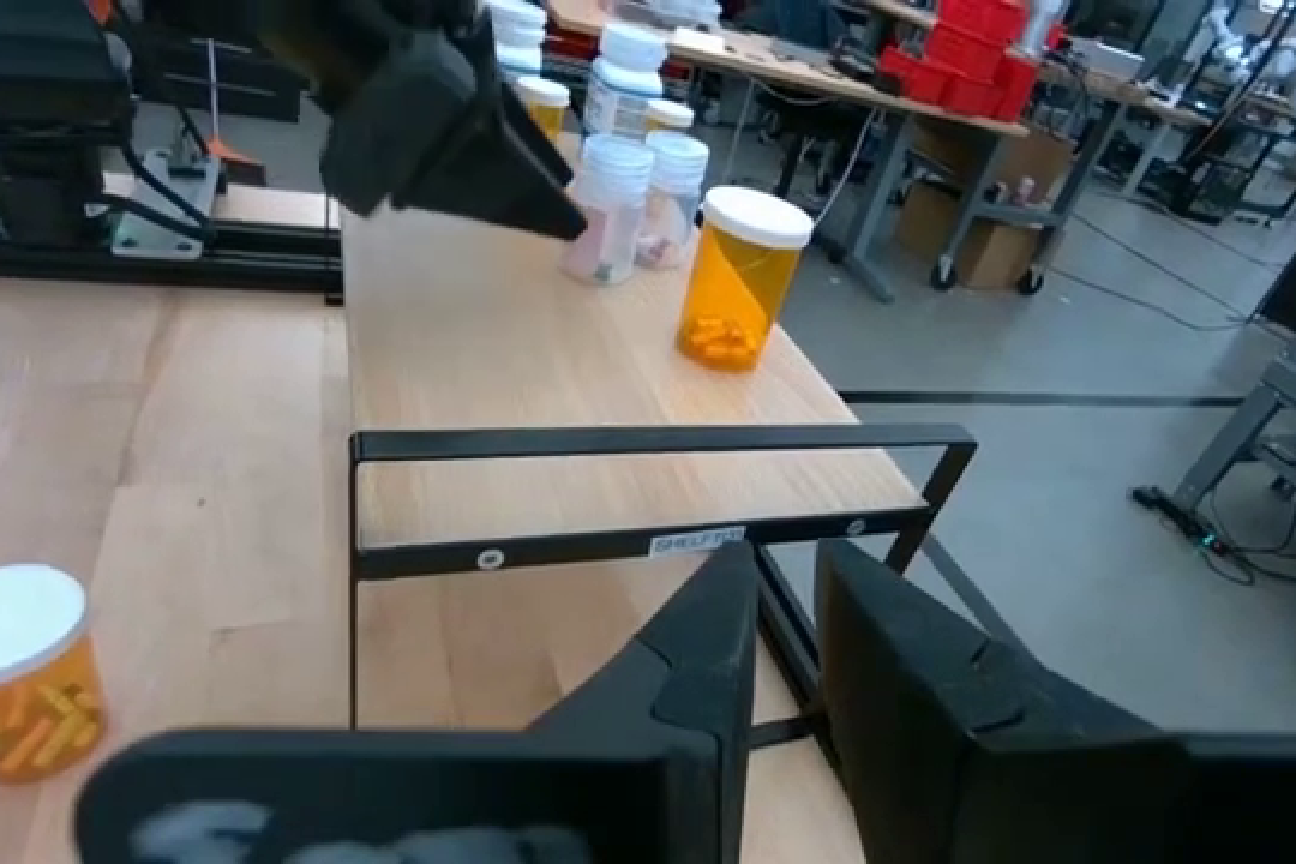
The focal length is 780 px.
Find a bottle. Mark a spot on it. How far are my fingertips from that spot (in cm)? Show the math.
Where the fingertips would meet: pixel (781, 569), depth ≈ 10.9 cm
Bottle: pixel (625, 70), depth ≈ 46.7 cm
Ahead = object depth − fingertip depth = 46.7 − 10.9 = 35.8 cm
Right of the fingertips ≈ -5.9 cm
Down from the fingertips ≈ -24.0 cm
Total distance = √(ahead² + right² + down²) = √(35.8² + (-5.9)² + (-24.0)²) = 43.5 cm
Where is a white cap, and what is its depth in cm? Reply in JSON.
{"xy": [13, 608], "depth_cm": 25.0}
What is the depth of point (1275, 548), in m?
2.35
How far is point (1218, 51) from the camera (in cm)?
490.9
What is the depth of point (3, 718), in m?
0.25
